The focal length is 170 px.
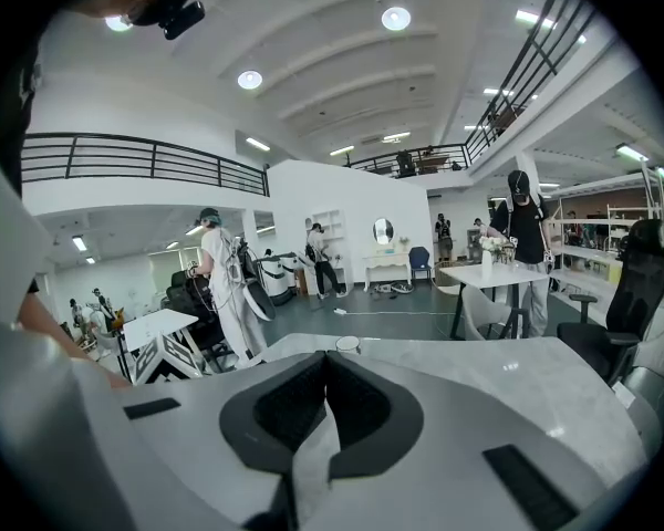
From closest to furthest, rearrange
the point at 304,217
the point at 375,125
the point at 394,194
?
the point at 394,194
the point at 304,217
the point at 375,125

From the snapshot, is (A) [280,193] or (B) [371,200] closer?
(B) [371,200]

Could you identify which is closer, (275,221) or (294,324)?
(294,324)

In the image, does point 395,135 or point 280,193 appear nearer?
point 280,193

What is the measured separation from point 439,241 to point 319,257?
4344 millimetres

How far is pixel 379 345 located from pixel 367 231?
131.60 inches

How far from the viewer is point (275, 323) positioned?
2661 millimetres

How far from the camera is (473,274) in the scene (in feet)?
3.737

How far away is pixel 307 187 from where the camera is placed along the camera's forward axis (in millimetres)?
3938

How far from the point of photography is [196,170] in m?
2.713

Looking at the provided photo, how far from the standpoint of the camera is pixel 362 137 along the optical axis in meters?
6.603

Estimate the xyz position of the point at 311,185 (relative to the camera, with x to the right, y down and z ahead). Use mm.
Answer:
(-496, -1984, 3890)

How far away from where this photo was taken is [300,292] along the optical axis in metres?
3.984

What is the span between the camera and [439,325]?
181.7 cm

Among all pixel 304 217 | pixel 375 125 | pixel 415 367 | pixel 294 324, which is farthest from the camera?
pixel 375 125

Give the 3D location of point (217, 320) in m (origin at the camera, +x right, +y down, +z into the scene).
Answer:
(-1.412, 0.674, 1.760)

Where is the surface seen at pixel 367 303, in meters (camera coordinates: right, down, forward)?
(0.647, 0.683, 2.923)

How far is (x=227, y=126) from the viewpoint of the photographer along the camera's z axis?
335.0cm

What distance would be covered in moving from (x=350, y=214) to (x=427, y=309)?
2552 millimetres

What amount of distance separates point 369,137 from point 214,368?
916.2 centimetres

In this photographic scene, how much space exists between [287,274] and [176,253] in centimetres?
614.8

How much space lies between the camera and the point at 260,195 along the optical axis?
162.18 inches

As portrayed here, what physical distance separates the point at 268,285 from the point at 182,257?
610.5cm
